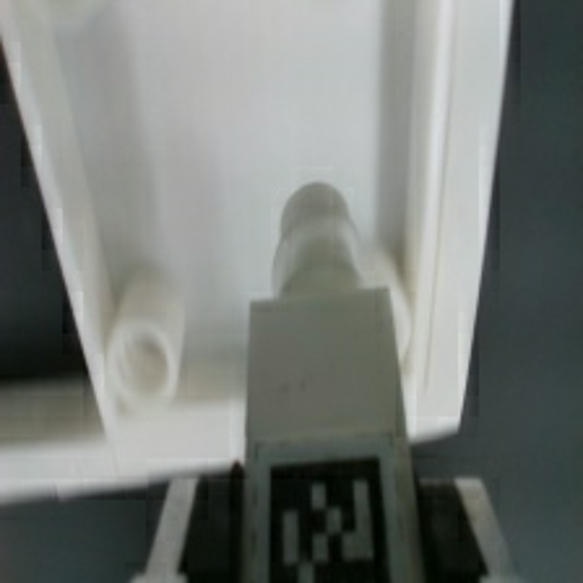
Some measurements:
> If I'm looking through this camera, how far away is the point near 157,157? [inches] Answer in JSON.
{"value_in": 7.7}
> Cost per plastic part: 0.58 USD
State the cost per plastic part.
Each plastic part costs 0.58 USD.
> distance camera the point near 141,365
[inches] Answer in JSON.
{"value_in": 8.3}
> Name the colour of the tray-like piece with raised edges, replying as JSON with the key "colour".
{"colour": "white"}
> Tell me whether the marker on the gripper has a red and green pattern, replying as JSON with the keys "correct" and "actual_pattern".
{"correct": false, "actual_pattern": "black and white"}
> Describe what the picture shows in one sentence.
A blurry close-up shows a gripper with a black-and-white square marker reaching over a white, tray-like plastic piece with raised edges and a hollow round post in one corner, against a dark background.
